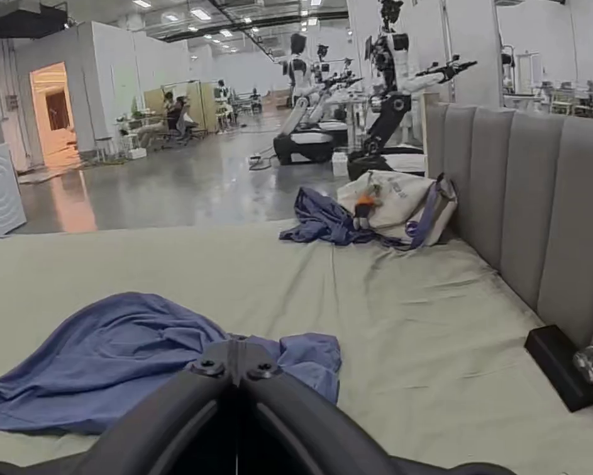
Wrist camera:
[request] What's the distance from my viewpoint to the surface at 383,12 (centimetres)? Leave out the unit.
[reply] 231.5
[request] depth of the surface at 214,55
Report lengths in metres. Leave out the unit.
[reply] 6.786
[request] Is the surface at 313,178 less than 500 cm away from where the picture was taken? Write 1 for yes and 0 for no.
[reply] 1
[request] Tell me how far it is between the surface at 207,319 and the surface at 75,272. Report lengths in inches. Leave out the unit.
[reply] 20.1
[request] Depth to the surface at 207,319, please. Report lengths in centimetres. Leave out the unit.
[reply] 66.5
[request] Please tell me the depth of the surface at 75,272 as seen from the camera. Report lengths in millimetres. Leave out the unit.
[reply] 888
